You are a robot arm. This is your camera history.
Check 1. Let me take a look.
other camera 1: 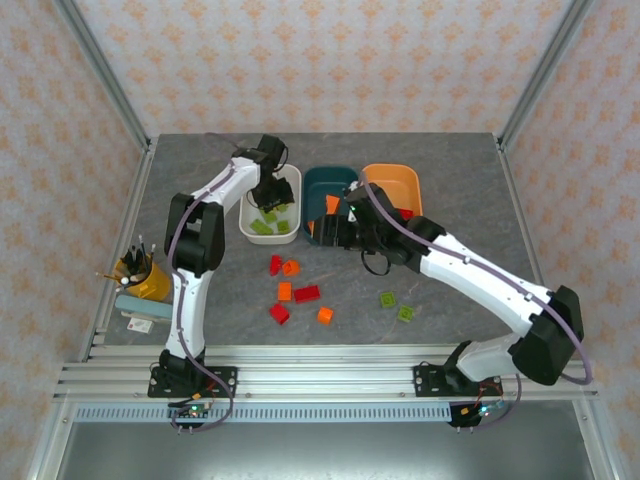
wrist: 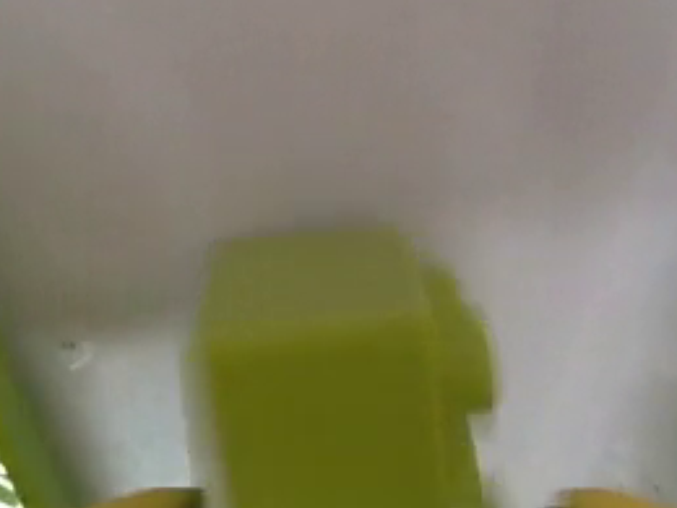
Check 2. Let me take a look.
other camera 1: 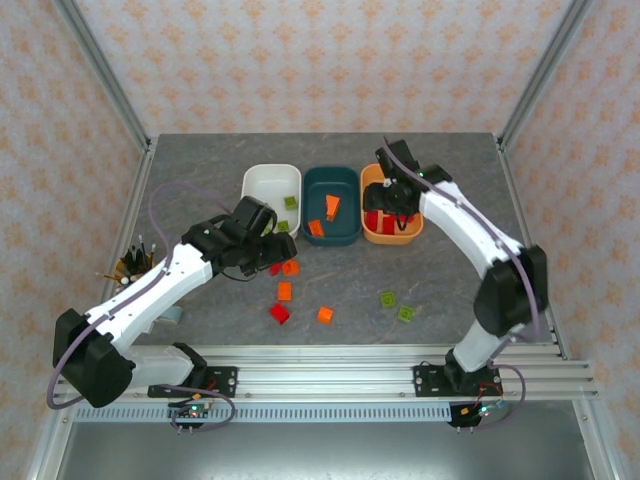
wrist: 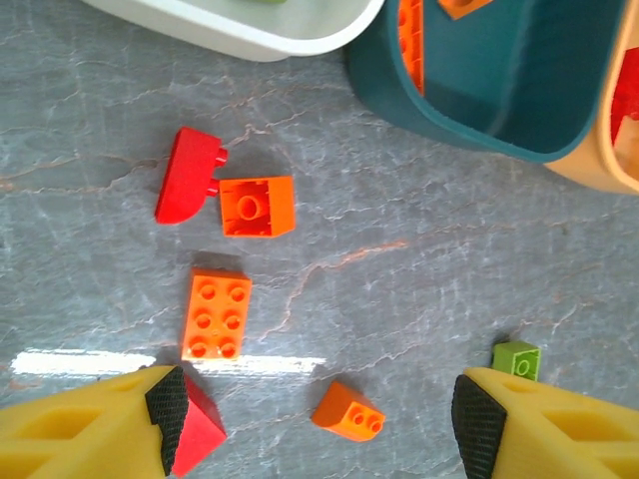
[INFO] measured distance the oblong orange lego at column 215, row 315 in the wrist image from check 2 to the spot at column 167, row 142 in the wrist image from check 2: 9.7 cm
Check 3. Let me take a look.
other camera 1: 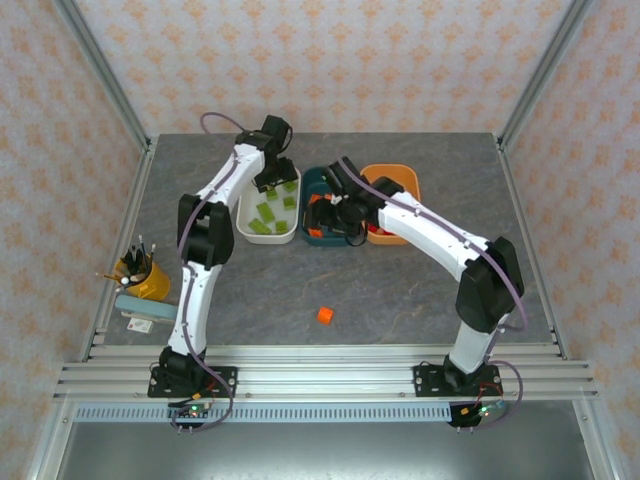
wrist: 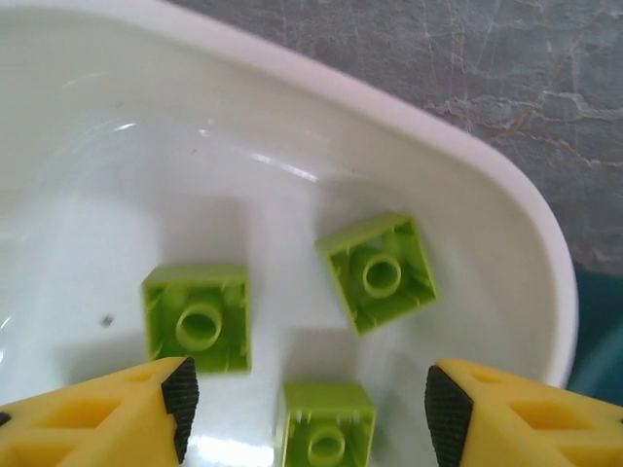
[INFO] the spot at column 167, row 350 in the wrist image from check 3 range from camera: 11.7 cm
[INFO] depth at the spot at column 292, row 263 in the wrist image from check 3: 13.9 cm
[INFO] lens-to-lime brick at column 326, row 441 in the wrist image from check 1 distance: 8.2 cm
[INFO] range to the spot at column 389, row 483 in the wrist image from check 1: 8.4 cm
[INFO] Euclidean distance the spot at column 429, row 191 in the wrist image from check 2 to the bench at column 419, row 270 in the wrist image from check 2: 5.9 cm
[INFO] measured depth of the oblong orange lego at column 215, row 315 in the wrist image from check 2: 21.3 cm
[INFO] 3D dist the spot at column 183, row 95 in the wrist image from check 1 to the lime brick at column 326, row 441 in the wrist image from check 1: 3.8 cm
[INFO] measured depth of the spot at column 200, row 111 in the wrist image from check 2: 21.3 cm
